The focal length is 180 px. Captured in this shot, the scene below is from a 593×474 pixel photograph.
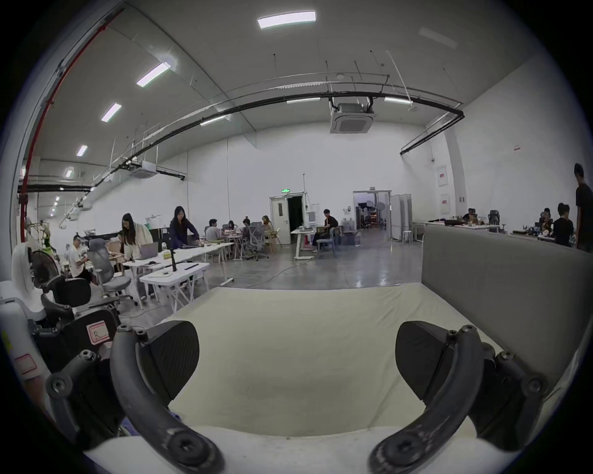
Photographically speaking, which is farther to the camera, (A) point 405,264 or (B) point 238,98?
(B) point 238,98

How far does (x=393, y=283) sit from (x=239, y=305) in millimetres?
2430

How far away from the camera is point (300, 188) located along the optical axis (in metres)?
7.061

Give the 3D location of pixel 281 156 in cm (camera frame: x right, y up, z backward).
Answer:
(-64.2, 346.2, -699.2)

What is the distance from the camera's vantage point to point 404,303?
3.338 feet

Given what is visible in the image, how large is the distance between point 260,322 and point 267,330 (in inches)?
4.03

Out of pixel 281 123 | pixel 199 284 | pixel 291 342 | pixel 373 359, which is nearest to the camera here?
pixel 373 359

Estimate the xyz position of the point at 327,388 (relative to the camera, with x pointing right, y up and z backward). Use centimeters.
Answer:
(11.6, -56.7, -48.7)

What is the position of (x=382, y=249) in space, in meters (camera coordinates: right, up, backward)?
(2.718, -0.381, -5.145)

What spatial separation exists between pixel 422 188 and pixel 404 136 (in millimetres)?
2544

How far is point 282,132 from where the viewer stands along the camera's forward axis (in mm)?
6846

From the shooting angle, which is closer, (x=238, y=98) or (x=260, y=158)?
(x=238, y=98)

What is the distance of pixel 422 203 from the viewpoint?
21.013 ft

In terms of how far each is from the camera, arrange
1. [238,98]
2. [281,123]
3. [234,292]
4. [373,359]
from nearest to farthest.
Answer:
[373,359]
[234,292]
[238,98]
[281,123]

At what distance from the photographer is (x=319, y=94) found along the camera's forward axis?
9.196ft

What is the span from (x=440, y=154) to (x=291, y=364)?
8892 millimetres

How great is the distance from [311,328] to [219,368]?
1.774 feet

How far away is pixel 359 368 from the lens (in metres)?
0.568

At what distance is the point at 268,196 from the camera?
7258mm

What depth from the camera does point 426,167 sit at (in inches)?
242.76

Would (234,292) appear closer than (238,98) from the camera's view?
Yes

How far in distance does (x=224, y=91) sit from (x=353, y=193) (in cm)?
602.6

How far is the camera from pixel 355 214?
6.895 meters
